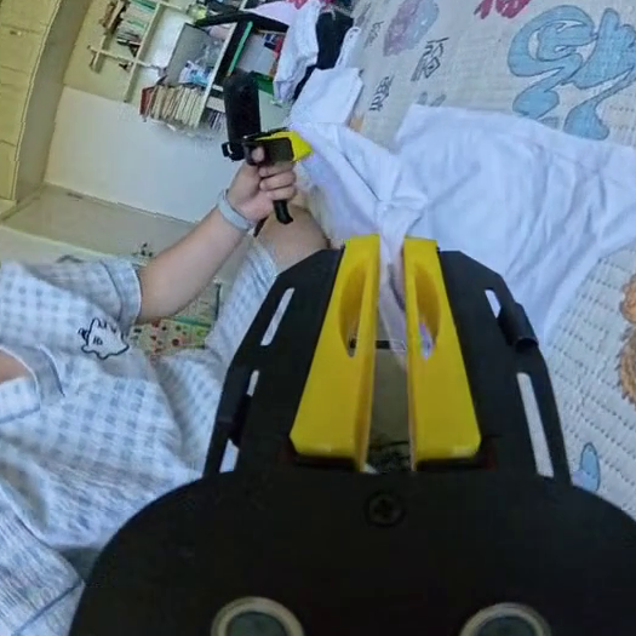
Along the viewing direction, how far away is the spot at (563, 328)?
~15.6cm
Work out which of the spot at (500, 80) and the spot at (462, 96) is closer to the camera.
the spot at (500, 80)
Which of these two is further from the camera: the spot at (179, 132), the spot at (618, 262)?
the spot at (179, 132)
the depth at the spot at (182, 30)?
~169.2cm
What's the camera's distance to the spot at (148, 181)?
~232.6cm
Estimate the true distance between the spot at (563, 328) and the spot at (179, 132).
~265.1cm
need distance the spot at (182, 30) to the spot at (462, 96)
~247.4cm
